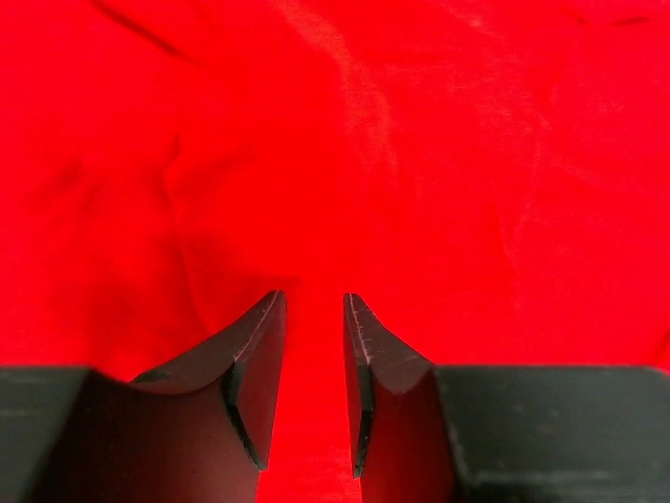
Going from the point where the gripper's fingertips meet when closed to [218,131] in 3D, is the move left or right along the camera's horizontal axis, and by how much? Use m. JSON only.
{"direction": "left", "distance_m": 0.035}

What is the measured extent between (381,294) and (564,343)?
0.133 meters

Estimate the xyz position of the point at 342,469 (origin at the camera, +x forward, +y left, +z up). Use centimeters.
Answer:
(24.2, -0.9, -12.7)

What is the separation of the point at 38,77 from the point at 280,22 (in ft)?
0.270

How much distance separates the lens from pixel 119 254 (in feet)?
0.527

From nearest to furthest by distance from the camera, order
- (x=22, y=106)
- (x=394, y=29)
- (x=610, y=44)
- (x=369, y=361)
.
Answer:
1. (x=369, y=361)
2. (x=22, y=106)
3. (x=394, y=29)
4. (x=610, y=44)

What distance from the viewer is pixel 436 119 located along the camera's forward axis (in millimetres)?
175

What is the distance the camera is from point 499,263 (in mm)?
213

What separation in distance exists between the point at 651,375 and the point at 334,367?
183 millimetres

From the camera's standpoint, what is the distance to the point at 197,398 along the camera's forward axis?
55 mm

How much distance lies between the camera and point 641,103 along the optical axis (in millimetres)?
199

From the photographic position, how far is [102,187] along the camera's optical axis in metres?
0.150

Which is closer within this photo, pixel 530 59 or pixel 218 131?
pixel 218 131

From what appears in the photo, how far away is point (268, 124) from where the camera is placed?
157mm

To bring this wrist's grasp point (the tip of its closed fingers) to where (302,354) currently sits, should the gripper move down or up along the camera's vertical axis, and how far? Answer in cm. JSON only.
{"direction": "down", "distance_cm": 3.2}

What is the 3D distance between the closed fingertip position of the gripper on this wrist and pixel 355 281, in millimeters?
48

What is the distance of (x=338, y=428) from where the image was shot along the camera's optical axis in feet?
0.748

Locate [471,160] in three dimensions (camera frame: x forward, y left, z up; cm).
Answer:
(18.7, -6.6, 4.3)

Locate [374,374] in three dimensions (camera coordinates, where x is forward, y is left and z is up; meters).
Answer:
(0.075, -0.009, -0.022)

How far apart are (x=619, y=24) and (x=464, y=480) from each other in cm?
22.6

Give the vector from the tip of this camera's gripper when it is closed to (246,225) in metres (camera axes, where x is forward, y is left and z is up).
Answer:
(0.021, 0.028, 0.029)

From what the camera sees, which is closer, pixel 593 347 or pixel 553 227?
pixel 553 227

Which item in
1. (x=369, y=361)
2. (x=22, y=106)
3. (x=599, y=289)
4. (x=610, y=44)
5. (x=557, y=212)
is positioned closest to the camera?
(x=369, y=361)

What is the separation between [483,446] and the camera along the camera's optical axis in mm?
30

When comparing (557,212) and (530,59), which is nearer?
(530,59)

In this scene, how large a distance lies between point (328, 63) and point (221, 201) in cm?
6.7

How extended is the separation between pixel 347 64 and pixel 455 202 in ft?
0.263
